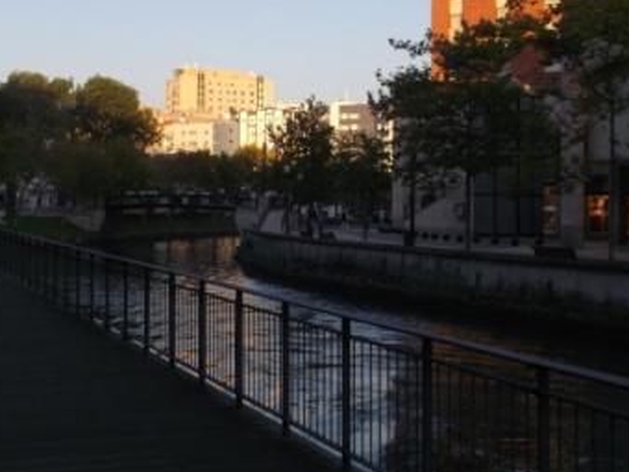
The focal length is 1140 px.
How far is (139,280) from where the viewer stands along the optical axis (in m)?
13.2

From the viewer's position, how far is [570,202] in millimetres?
38442

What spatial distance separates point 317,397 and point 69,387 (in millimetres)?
3248

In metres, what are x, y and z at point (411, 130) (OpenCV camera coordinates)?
(3.16, -3.43, 36.93)

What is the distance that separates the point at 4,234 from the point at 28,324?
11351mm

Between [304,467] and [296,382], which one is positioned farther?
[296,382]

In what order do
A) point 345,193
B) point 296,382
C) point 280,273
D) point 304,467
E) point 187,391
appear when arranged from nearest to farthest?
point 304,467
point 296,382
point 187,391
point 280,273
point 345,193

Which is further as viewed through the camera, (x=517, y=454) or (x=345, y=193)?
(x=345, y=193)

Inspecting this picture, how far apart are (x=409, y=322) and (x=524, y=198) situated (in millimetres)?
24997

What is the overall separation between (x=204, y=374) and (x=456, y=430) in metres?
4.28

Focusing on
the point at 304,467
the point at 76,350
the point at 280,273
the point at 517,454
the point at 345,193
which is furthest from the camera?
the point at 345,193

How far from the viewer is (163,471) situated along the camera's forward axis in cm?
691

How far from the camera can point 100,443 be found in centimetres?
772

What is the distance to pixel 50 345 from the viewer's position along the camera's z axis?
1307 centimetres

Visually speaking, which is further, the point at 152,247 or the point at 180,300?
the point at 152,247

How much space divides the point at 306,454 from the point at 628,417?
3.04 m

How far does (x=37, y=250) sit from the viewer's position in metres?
20.4

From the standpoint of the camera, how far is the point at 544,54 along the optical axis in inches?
1190

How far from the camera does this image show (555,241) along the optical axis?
136 ft

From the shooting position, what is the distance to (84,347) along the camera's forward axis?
1285cm

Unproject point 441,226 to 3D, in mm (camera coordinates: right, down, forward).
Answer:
(6415, -477, 57801)

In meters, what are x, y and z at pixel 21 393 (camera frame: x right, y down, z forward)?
(-2.51, 1.35, 9.83)

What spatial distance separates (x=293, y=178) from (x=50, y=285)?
42.7 m
